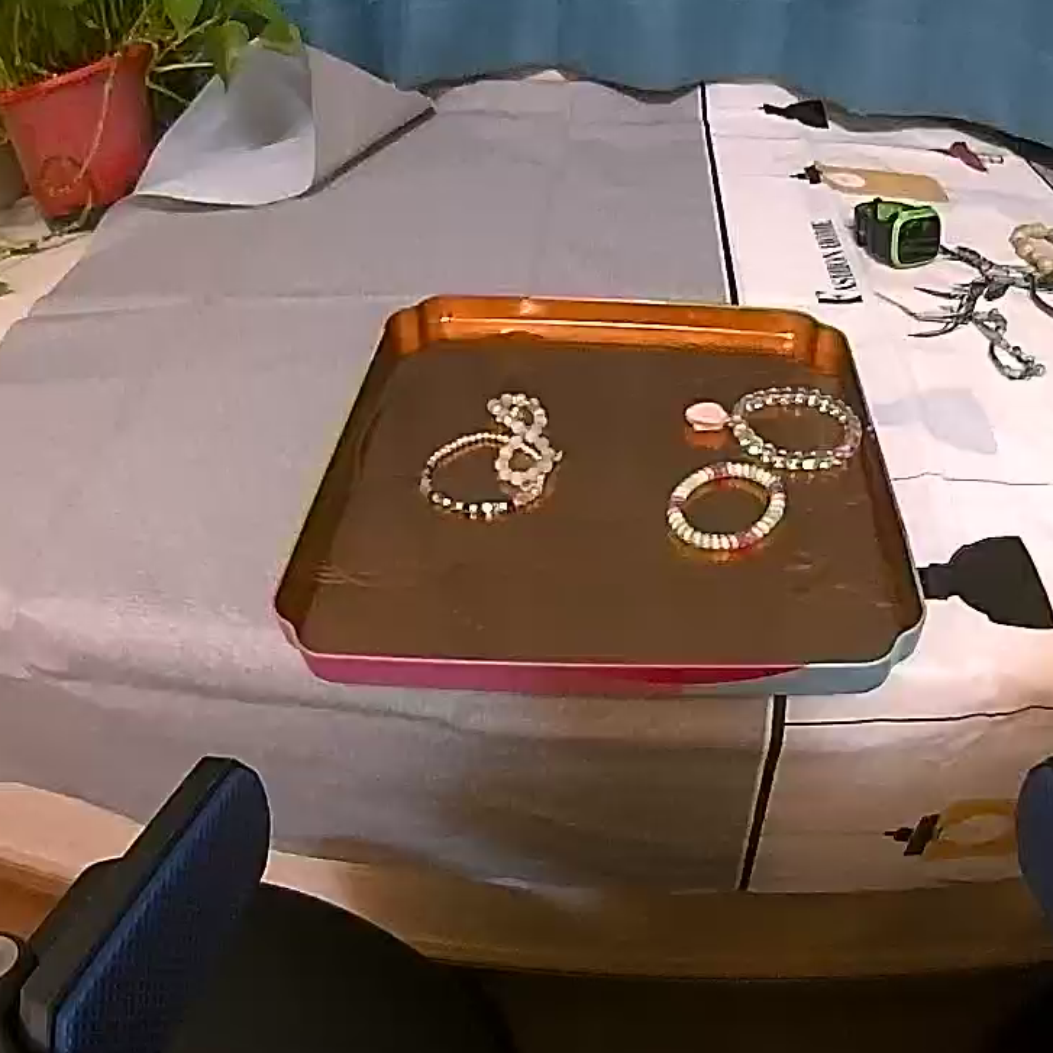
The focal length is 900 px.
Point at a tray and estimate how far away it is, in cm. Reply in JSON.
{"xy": [571, 593], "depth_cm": 35.8}
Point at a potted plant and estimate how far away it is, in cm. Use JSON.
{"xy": [71, 23], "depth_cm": 53.5}
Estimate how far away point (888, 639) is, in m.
0.336
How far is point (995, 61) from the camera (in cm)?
71.8
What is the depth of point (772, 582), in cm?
36.2
